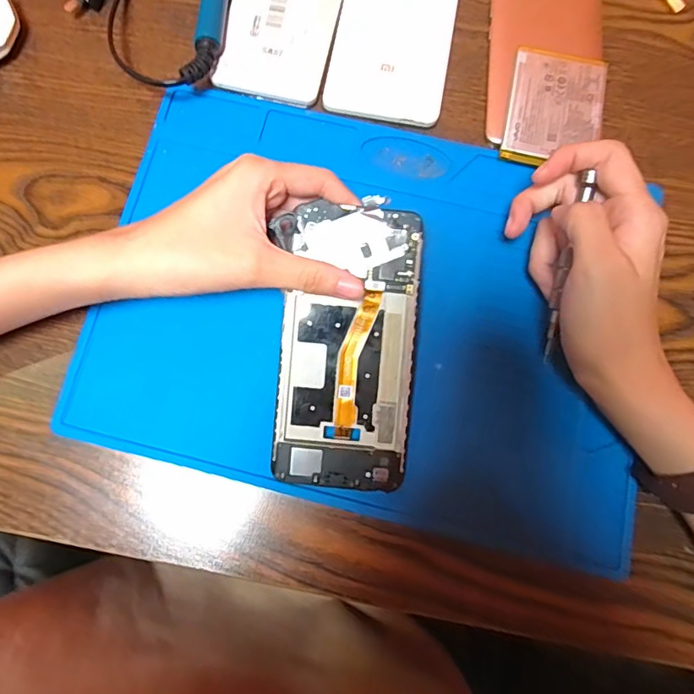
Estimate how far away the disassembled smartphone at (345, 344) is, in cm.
25.9
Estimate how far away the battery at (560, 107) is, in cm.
30.5
